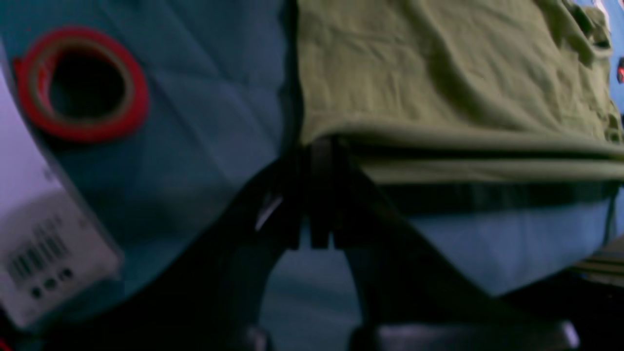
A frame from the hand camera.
Where along the depth axis is the red tape roll at x=83, y=85, counting from the camera? Answer in cm.
about 12.1 cm

What's the camera depth reading for the shirt at x=438, y=72? Answer in cm.
about 22.2 cm

Would you say the surface at x=29, y=314 lies more than 6 cm from where the camera is?
yes

Let me know the depth of the surface at x=523, y=186. Answer in cm.
about 27.5 cm

What depth does the camera see the surface at x=313, y=95 at? Answer in cm.
about 17.3 cm

